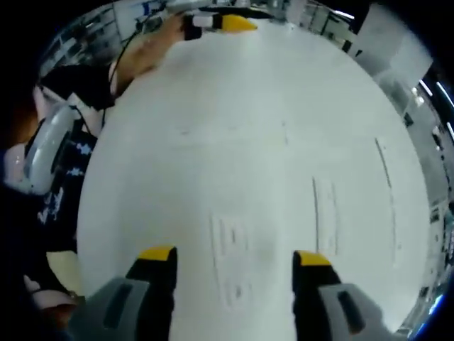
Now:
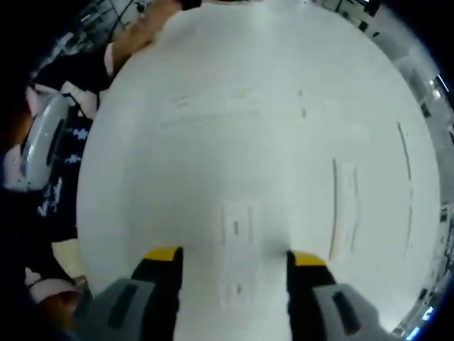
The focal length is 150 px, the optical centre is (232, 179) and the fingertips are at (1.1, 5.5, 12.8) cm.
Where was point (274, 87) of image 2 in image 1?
[261, 118]
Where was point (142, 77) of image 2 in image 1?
[145, 103]
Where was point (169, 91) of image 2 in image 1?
[170, 119]
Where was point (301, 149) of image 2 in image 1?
[284, 170]
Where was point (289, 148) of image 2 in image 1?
[274, 170]
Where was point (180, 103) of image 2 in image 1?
[180, 131]
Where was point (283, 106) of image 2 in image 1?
[269, 135]
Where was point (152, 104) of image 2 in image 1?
[155, 129]
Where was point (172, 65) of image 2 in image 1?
[172, 94]
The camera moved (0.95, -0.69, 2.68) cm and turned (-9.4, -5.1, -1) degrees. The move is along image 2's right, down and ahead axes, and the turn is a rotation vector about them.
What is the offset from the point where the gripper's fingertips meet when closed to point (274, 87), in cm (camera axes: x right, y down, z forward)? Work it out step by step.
Same point in image 1: (261, 118)
Lens distortion: too large to triangulate
Depth by eye ≈ 14.6 cm
Right of the camera ≈ 4.9 cm
Down from the camera ≈ -10.9 cm
From the fingertips = (right, down, depth) − fingertips = (4.9, -10.9, 14.6) − (1.1, 5.5, 12.8) = (3.8, -16.4, 1.8) cm
Would the fingertips close on that exact spot? no
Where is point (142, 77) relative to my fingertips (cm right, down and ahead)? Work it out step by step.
Same point in image 1: (145, 103)
Lens distortion: too large to triangulate
Depth by eye ≈ 16.3 cm
Right of the camera ≈ -14.3 cm
Down from the camera ≈ -16.2 cm
From the fingertips = (right, down, depth) − fingertips = (-14.3, -16.2, 16.3) − (1.1, 5.5, 12.8) = (-15.4, -21.7, 3.5) cm
Would the fingertips close on that exact spot? no
